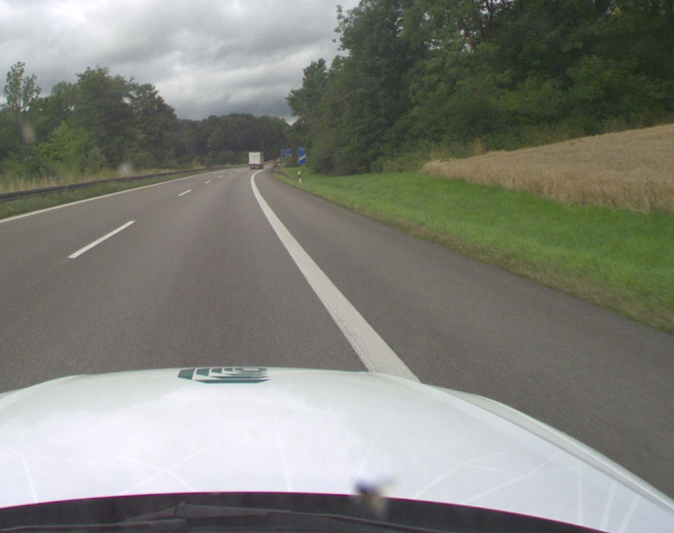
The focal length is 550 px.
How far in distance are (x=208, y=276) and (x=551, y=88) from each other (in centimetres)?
2789

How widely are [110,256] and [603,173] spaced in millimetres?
12101

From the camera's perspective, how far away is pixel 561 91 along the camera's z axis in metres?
36.6

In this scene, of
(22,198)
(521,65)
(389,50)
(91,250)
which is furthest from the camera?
(389,50)

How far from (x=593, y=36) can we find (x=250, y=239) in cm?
2766

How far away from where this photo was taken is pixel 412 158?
1262 inches

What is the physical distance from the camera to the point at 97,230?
11925 millimetres

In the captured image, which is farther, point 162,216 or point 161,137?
point 161,137

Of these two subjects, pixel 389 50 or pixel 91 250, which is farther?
pixel 389 50

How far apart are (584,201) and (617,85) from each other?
18.3 meters

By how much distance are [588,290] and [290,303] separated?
339cm

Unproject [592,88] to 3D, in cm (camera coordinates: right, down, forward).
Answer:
(1239, -897, 2959)

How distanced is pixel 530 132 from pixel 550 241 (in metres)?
21.3

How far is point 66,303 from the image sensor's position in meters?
5.70

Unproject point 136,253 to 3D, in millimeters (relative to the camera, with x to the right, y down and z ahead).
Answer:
(-3416, -157, 8918)

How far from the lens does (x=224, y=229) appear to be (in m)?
12.6

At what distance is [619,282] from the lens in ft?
23.6

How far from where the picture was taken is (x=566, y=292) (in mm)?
7096

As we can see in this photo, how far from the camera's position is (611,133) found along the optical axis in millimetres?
27558

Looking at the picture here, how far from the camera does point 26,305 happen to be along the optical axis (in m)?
5.61

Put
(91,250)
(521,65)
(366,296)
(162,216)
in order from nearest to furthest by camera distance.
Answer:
1. (366,296)
2. (91,250)
3. (162,216)
4. (521,65)

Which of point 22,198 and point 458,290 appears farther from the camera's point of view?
point 22,198

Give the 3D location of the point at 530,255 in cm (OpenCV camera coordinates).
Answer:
(269, -23, 887)
